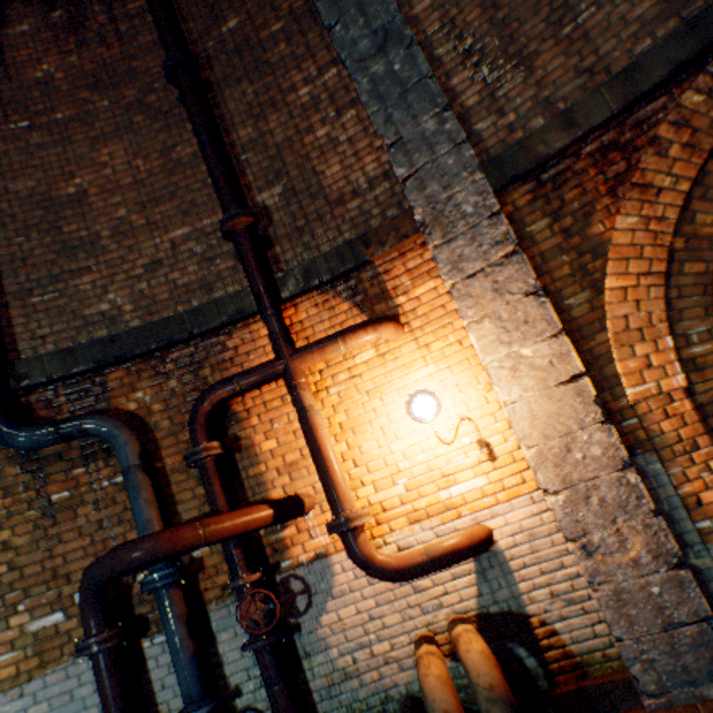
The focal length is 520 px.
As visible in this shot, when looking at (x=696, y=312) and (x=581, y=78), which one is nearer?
(x=696, y=312)

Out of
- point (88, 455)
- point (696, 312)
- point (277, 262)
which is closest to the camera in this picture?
point (696, 312)

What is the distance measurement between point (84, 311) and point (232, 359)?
1.61 metres

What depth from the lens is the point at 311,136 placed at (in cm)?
565

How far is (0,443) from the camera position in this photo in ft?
13.7

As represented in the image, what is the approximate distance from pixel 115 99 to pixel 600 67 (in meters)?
5.01

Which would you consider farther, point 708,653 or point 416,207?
point 416,207

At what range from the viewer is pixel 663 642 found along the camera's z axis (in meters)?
3.67

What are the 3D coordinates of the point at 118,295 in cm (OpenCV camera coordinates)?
(-246, -61, 527)

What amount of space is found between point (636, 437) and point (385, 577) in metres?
2.25

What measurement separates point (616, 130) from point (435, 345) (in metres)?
2.21

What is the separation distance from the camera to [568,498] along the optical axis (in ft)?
13.3

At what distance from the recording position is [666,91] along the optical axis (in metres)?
4.38

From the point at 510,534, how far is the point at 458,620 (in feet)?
2.72

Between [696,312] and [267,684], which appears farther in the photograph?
[696,312]

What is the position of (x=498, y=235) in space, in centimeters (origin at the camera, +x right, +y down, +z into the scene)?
(119, -100, 463)

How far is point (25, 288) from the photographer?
5151mm

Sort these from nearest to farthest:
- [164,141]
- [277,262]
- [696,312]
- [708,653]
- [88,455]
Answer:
1. [708,653]
2. [696,312]
3. [88,455]
4. [277,262]
5. [164,141]

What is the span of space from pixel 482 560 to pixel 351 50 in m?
5.00

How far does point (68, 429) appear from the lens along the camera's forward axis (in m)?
4.30

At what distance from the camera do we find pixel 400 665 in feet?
13.7

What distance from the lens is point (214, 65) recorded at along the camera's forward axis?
241 inches

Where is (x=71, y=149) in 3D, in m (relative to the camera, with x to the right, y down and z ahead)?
(-3.20, -2.28, 5.84)
